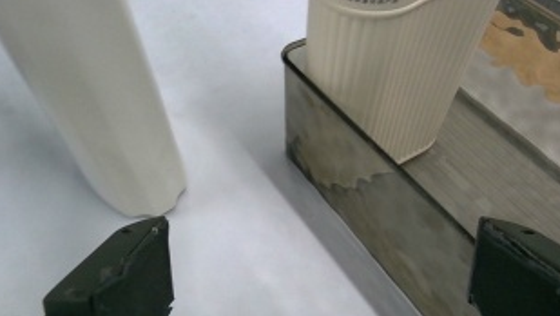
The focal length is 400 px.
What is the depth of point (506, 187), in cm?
25.3
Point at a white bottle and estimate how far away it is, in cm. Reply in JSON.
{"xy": [69, 39], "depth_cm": 14.5}
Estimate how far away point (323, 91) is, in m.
0.19
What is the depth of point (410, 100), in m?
0.21
